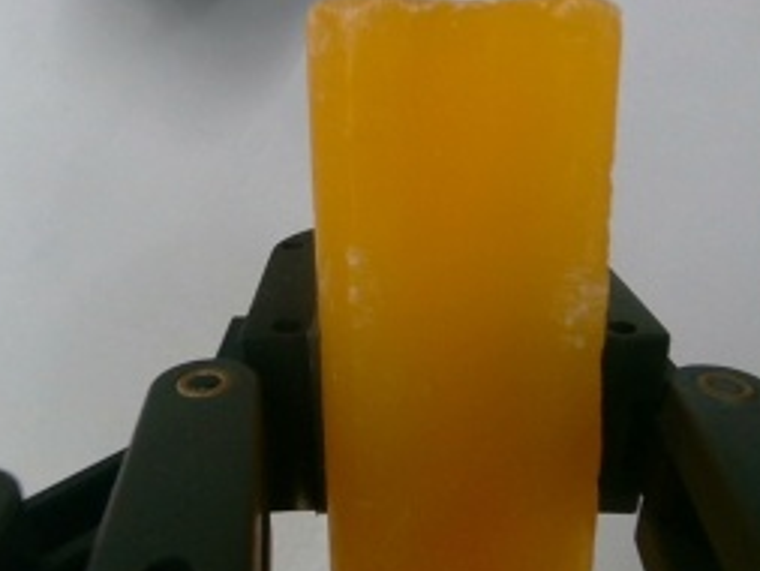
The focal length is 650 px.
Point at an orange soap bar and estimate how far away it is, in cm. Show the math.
Position in the image: (461, 88)
Edge pixels: (322, 326), (602, 326)
Size in the image = 602 - 322 = 280 px
Physical size ≈ 3.3 cm
Distance = focal length · physical size / size in the image = 650 · 3.3 / 280 = 7.7 cm
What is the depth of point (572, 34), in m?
0.069
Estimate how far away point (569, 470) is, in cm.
8.0
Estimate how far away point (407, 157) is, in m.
0.072
